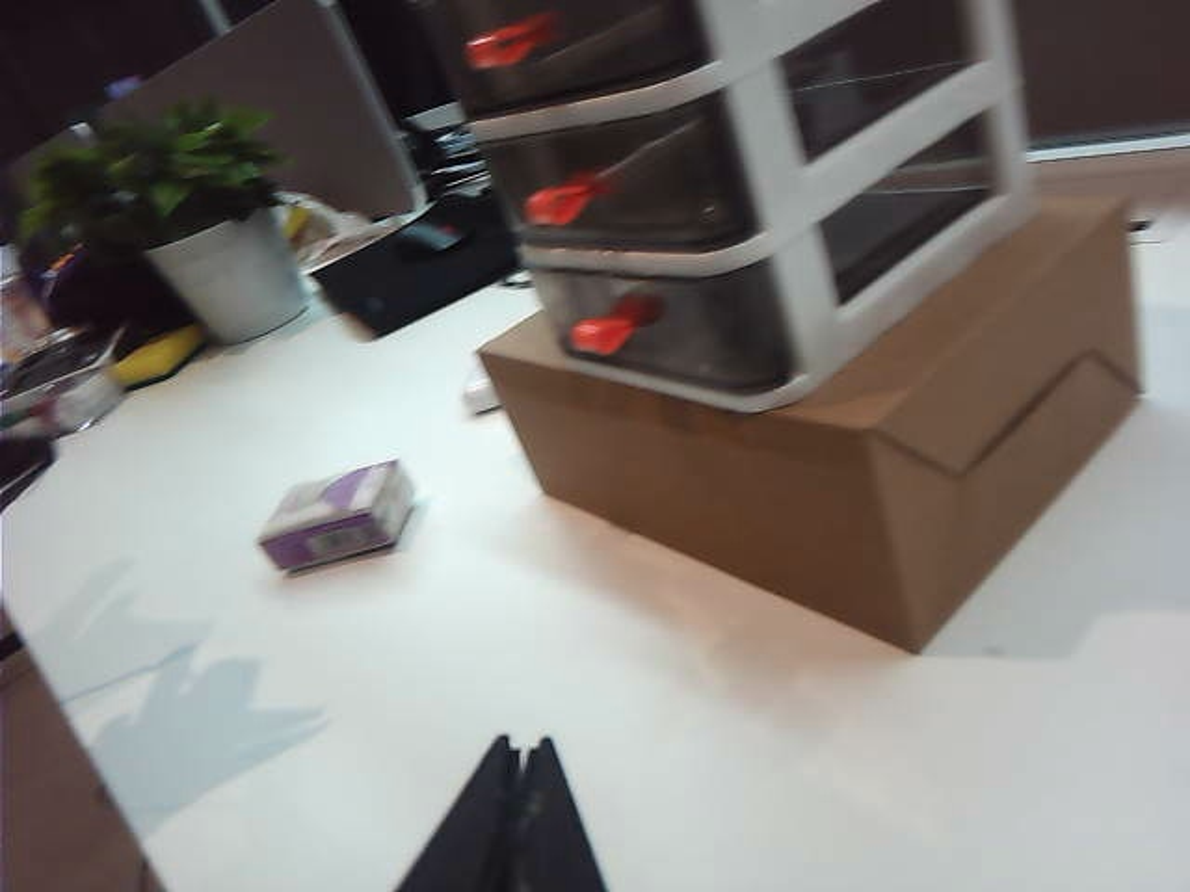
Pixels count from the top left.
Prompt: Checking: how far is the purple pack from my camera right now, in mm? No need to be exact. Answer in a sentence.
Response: In this image, the depth of the purple pack is roughly 464 mm.

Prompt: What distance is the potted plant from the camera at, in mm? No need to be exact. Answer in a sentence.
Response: The range from the camera to the potted plant is 935 mm.

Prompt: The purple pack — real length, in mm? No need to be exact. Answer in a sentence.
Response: At full length, the purple pack measures close to 87 mm.

